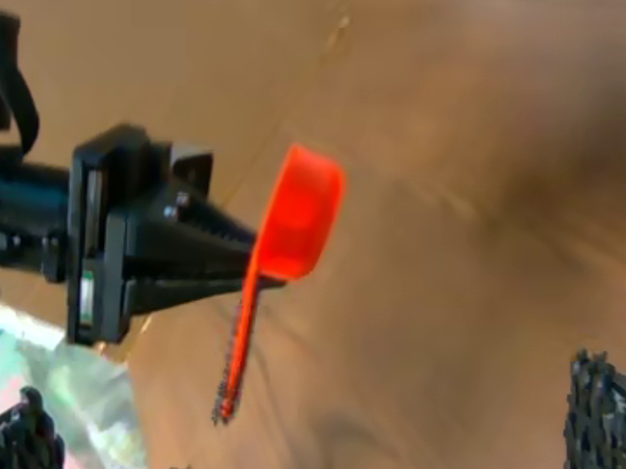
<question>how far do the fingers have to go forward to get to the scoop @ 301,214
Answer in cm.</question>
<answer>15.8 cm</answer>
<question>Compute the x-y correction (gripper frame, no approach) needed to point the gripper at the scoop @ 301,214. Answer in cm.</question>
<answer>0.3 cm right, 2.8 cm down</answer>
